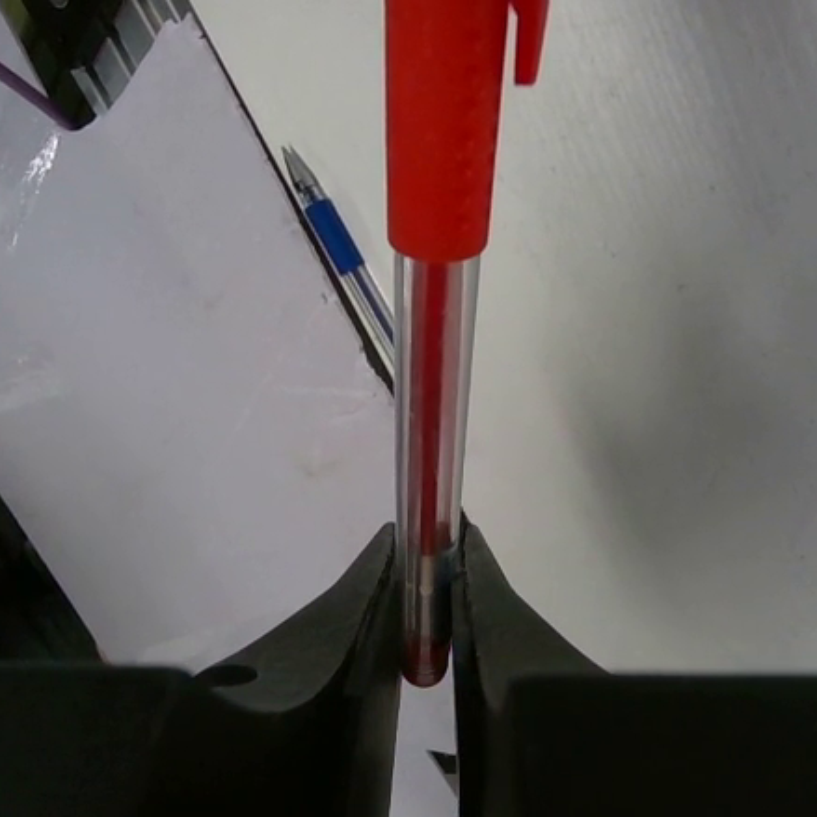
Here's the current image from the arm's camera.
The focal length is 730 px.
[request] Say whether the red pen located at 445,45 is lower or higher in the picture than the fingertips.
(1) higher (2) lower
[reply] (1) higher
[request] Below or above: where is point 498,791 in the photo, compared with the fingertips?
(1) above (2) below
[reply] (2) below
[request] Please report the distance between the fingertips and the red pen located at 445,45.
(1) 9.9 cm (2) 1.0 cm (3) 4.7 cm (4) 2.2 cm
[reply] (1) 9.9 cm
